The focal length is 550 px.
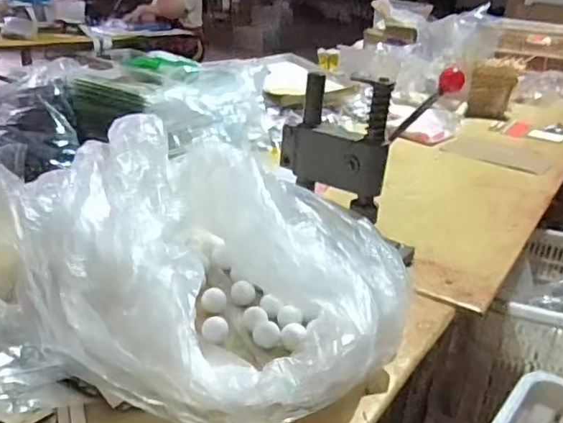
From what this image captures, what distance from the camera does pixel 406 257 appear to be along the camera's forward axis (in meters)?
0.91

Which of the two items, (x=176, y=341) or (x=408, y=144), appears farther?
(x=408, y=144)

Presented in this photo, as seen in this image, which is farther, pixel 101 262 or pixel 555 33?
pixel 555 33

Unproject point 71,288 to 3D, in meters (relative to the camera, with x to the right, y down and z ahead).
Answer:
(-0.228, 0.083, 0.582)

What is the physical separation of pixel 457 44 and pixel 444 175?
2.260ft

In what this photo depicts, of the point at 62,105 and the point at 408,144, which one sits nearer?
the point at 62,105

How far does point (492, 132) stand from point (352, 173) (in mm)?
1096

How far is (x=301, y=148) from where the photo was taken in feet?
2.94

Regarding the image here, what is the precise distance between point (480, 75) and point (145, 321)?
1.72 meters

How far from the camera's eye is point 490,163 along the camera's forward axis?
1.52 meters

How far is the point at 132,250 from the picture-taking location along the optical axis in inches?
23.13

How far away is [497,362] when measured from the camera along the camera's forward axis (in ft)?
3.66

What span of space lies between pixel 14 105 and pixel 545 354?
4.010ft

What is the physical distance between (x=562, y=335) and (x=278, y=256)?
69.5cm

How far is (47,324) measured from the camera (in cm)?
53.1

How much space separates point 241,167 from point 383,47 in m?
1.68

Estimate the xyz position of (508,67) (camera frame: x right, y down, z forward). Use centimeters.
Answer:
(76.6, -48.6, 188.4)

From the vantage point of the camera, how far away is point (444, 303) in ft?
2.70

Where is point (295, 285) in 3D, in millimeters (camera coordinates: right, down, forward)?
(16, 88, 648)

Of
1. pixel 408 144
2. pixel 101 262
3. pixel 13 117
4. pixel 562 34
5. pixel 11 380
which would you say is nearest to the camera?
pixel 11 380

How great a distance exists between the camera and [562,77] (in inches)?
90.25

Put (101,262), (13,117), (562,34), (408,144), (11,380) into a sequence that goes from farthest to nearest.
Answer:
(562,34), (408,144), (13,117), (101,262), (11,380)

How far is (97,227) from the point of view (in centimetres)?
61.4
